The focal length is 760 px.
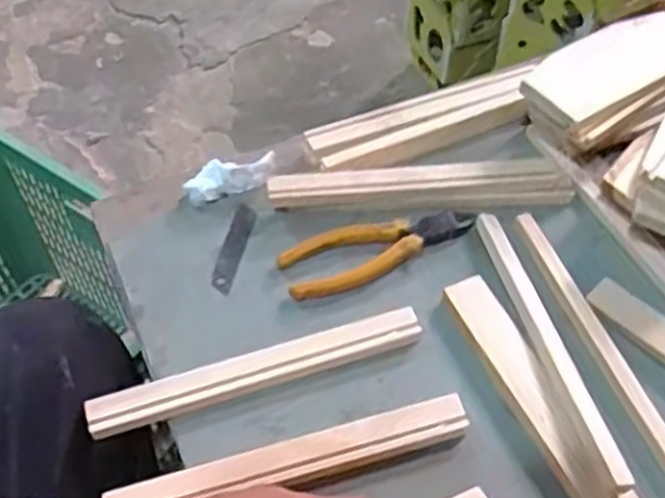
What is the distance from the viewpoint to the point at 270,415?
1.651ft

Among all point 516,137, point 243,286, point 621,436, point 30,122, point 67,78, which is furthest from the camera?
point 67,78

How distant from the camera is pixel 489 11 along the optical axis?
1173 millimetres

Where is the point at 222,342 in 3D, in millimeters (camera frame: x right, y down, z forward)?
(-77, 66, 537)

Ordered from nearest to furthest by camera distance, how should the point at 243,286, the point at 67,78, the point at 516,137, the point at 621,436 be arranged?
the point at 621,436 → the point at 243,286 → the point at 516,137 → the point at 67,78

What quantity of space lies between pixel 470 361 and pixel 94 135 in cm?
102.2

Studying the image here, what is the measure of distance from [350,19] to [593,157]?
39.12 inches

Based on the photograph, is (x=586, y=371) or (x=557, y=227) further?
(x=557, y=227)

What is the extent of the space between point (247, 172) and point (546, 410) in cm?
29.2

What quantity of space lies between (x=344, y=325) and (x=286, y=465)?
0.109 metres

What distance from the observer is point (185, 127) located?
4.497 feet

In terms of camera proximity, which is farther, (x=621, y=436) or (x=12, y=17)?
(x=12, y=17)

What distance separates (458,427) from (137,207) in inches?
12.28

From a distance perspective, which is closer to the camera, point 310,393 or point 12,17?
point 310,393

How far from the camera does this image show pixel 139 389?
0.503 m

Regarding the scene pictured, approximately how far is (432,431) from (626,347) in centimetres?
15.3

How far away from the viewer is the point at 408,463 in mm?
481

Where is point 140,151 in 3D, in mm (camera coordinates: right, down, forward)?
(-342, -174, 1367)

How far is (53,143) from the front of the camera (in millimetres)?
1332

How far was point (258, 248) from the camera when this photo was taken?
1.926 ft

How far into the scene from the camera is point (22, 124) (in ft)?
4.462

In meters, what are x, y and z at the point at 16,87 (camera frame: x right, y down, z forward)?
(-0.628, -0.323, 1.526)

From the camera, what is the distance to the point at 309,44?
4.850ft
